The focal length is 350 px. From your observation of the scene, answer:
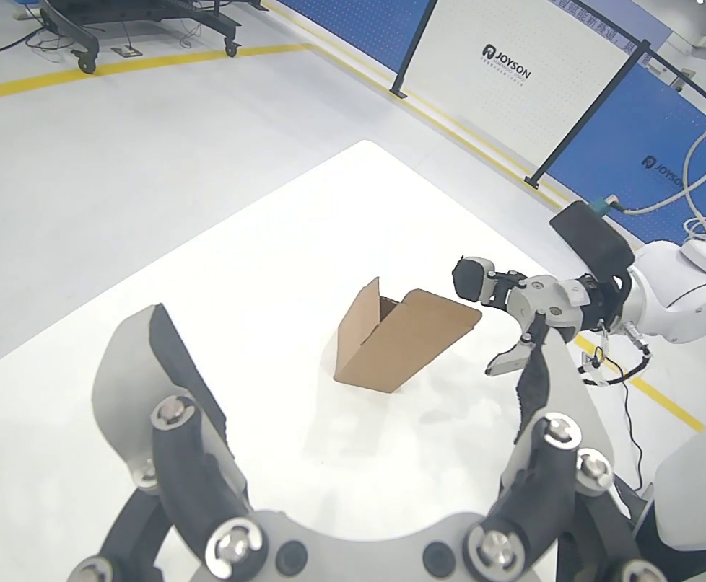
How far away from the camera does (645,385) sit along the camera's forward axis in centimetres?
171.5

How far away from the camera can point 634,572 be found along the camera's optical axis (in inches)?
2.18

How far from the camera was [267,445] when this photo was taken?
13.07 inches

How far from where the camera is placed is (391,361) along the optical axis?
1.238 ft

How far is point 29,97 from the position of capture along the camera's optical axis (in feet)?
4.614

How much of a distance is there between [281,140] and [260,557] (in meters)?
2.068

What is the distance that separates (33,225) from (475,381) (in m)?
1.334

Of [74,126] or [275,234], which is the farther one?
[74,126]

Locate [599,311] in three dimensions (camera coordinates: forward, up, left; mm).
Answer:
(333, -20, -250)

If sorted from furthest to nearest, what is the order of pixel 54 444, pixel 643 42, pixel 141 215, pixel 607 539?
pixel 643 42, pixel 141 215, pixel 54 444, pixel 607 539

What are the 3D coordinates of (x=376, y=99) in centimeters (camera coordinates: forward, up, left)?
(280.7, 152.1, -18.7)

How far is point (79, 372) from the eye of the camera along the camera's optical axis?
0.308 metres

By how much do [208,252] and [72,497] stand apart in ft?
0.950

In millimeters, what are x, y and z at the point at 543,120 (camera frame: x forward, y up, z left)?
(2659, 1337, -1486)

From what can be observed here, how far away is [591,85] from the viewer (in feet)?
7.842

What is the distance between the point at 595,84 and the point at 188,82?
2.675 meters

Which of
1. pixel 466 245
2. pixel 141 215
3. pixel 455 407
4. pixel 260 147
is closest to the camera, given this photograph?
pixel 455 407

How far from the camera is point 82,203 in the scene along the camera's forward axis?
46.29 inches

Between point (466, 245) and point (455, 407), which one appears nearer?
point (455, 407)

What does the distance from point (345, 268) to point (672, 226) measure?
132.53 inches

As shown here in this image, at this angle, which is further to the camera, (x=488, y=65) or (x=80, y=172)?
(x=488, y=65)

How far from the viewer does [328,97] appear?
2.474 metres

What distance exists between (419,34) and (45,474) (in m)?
3.411
